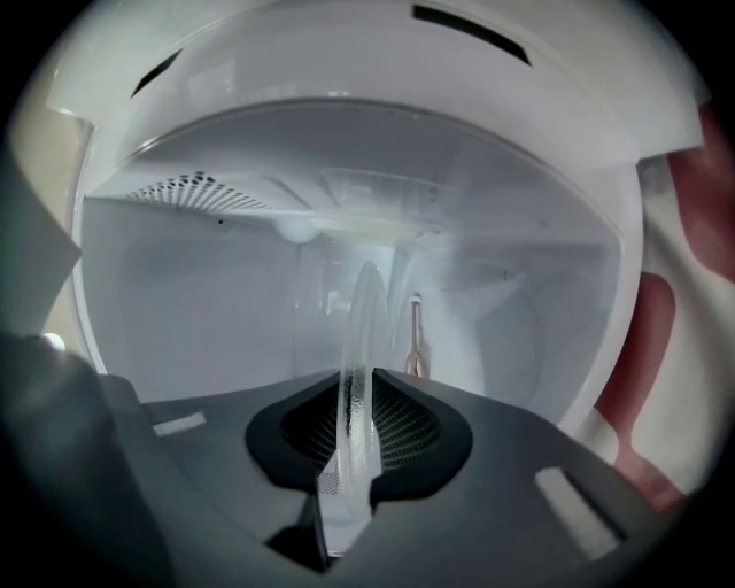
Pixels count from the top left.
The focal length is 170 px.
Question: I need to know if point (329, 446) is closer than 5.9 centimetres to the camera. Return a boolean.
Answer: False

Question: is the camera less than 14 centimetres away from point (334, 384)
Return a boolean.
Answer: True

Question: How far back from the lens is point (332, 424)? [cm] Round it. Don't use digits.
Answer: Eight centimetres

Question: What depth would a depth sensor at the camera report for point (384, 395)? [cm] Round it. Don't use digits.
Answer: Nine centimetres

